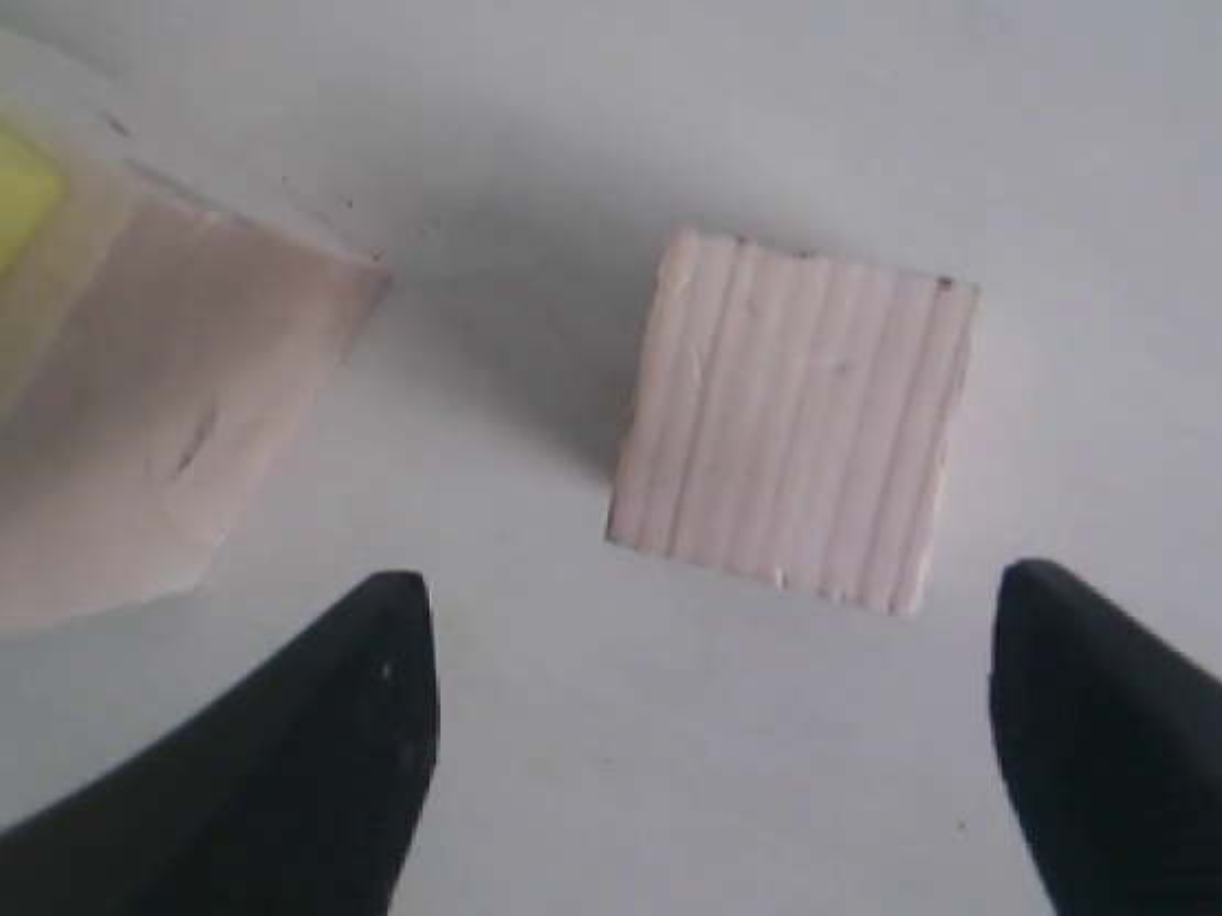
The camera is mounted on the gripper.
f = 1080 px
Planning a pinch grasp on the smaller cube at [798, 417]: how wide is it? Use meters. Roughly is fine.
0.05 meters
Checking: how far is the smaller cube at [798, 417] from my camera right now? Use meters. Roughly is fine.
0.16 meters
